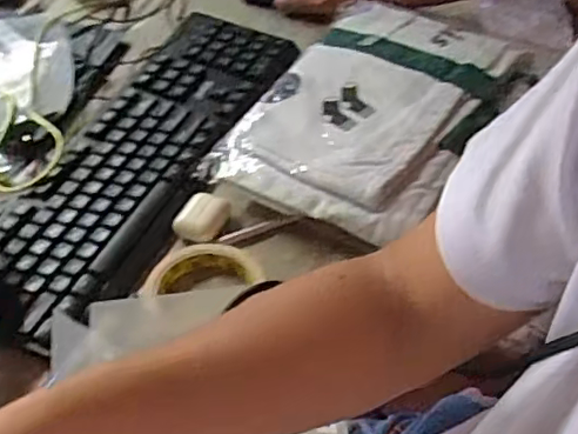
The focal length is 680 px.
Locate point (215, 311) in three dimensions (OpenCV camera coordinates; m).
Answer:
(-0.057, 0.073, 0.525)

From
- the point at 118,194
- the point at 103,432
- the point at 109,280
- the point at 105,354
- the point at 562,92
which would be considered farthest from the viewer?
the point at 118,194

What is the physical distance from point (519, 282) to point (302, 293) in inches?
4.61

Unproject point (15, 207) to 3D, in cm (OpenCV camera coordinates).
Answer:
(-24.7, -0.8, 60.7)

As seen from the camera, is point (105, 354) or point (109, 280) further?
point (109, 280)

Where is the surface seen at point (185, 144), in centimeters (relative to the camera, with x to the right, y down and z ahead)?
(-10.0, -6.9, 65.6)

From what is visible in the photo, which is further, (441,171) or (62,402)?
(441,171)

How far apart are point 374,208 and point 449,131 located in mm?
106

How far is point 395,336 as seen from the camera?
0.368 metres

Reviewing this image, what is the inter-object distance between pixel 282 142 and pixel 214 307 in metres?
0.172

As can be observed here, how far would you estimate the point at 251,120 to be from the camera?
644 mm

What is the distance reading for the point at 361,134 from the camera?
61.0 cm

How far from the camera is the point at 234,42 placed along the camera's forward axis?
77.3 centimetres

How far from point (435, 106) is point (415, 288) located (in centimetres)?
30.1

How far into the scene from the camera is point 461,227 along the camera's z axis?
1.071 feet

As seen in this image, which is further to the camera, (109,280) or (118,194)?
(118,194)

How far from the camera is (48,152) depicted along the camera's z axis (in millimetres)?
682

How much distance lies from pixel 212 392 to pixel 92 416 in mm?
63

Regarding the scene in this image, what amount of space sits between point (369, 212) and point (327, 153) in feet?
0.233

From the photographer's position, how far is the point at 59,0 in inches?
34.63

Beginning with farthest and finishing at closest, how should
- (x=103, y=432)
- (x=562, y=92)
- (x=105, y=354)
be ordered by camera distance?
1. (x=105, y=354)
2. (x=103, y=432)
3. (x=562, y=92)

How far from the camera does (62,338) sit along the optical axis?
506 mm

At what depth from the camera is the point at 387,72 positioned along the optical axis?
2.190ft
